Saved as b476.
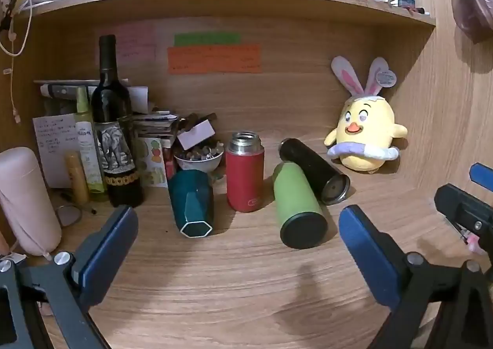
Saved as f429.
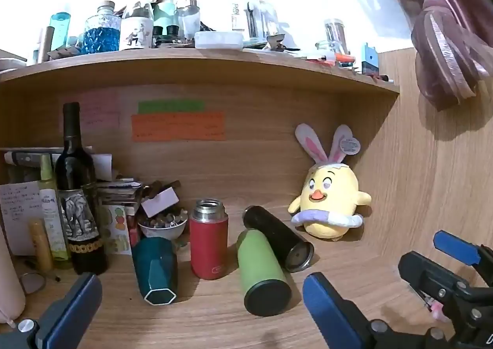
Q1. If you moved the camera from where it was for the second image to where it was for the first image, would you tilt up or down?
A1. down

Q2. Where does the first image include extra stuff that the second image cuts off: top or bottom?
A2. bottom

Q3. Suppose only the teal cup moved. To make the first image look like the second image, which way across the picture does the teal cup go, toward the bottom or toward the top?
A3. toward the bottom

